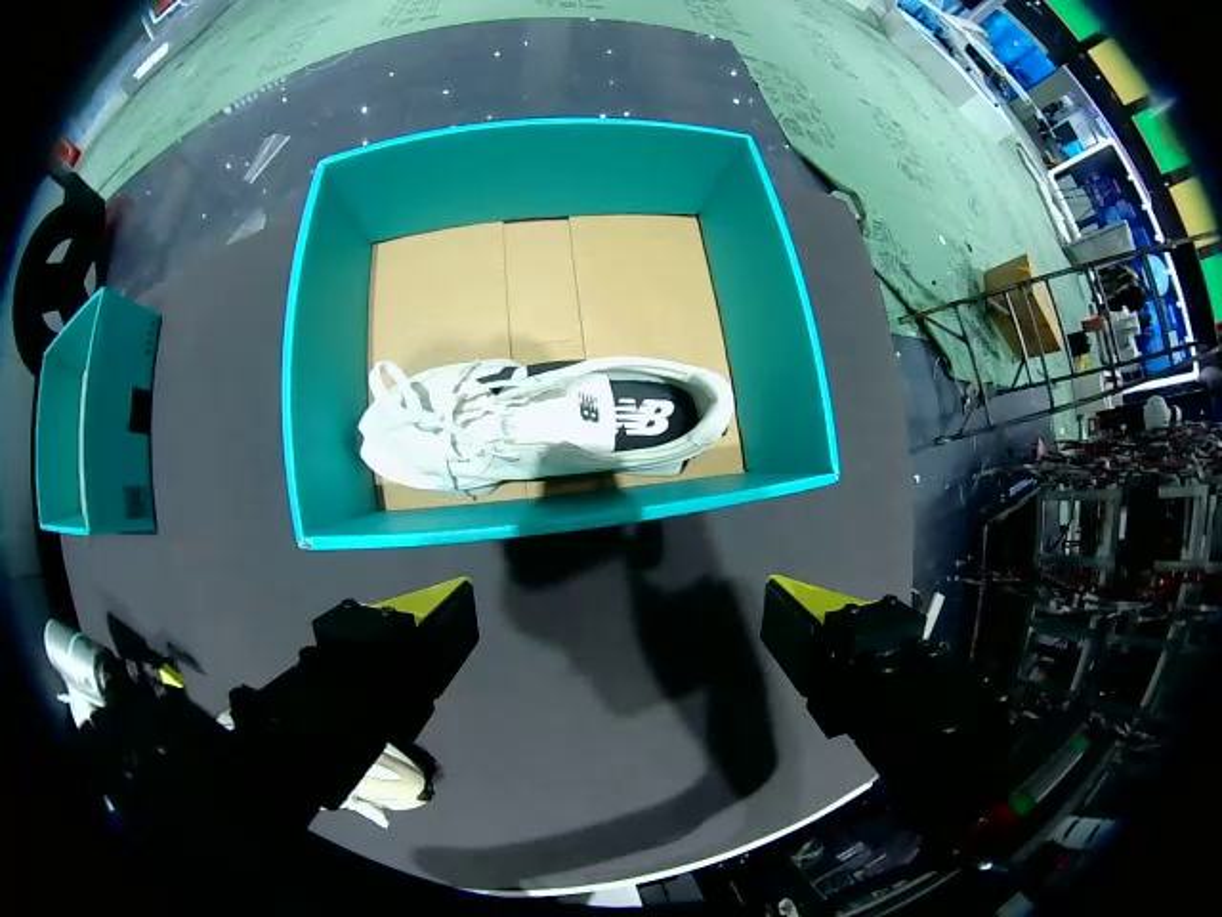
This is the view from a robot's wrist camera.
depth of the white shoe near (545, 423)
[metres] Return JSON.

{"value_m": 0.262}

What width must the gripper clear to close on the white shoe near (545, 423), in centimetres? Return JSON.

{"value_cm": 7.4}

